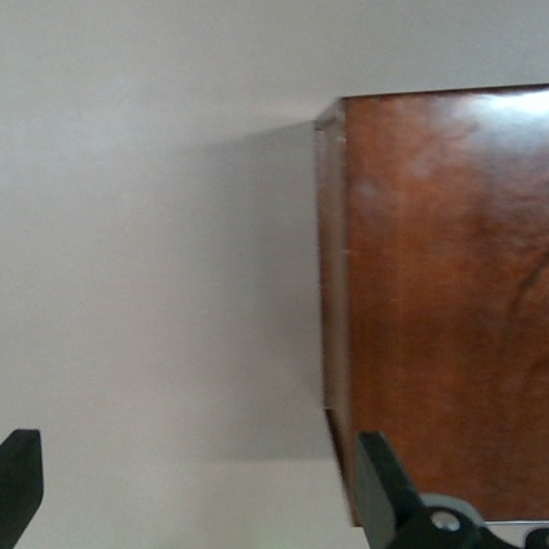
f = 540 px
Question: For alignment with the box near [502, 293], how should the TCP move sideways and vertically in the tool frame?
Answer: right by 8.4 inches, up by 0.6 inches

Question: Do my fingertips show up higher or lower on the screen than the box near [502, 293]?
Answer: lower

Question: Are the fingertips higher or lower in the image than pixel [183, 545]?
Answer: higher

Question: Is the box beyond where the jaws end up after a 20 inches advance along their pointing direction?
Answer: nope

